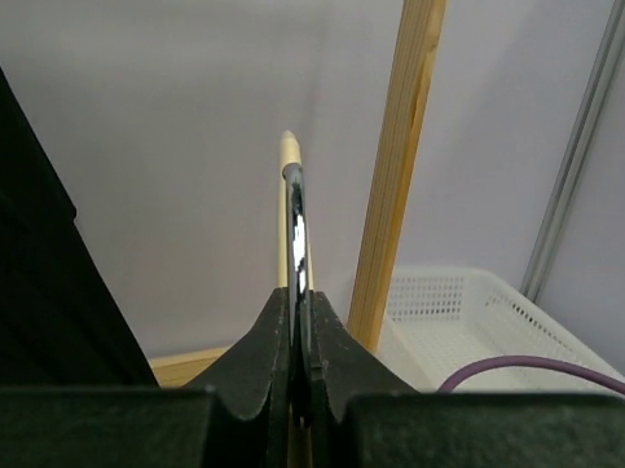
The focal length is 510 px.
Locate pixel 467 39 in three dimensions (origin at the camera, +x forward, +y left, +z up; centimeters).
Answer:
(73.7, -22.7, 28.5)

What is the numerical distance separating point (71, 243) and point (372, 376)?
46.3cm

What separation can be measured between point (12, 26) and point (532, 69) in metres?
0.73

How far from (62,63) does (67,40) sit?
0.080 feet

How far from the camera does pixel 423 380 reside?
601 millimetres

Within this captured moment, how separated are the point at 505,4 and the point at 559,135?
0.28m

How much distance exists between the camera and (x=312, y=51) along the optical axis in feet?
2.10

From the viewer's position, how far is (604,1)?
2.717 feet

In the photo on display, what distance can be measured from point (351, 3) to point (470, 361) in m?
0.56

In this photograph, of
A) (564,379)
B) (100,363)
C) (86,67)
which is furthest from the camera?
(564,379)

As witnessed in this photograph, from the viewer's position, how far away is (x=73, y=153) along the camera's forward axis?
563mm

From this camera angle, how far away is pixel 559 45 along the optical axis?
2.701ft

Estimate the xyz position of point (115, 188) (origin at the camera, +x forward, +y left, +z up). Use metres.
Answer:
(0.599, 0.234, 0.055)

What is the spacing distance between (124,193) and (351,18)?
358 millimetres

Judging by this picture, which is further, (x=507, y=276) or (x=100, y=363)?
(x=507, y=276)

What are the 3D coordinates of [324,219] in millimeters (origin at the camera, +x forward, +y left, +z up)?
(750, -17, 22)

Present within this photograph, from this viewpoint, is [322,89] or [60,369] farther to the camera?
[322,89]

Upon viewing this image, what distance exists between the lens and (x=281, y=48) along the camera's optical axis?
2.035ft

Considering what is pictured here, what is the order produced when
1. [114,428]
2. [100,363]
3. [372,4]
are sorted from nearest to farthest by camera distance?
[114,428] → [100,363] → [372,4]

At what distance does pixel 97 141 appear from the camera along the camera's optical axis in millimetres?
570

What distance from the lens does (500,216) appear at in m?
0.92

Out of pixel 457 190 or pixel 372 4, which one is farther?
pixel 457 190

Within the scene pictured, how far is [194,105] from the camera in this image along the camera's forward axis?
0.60 metres
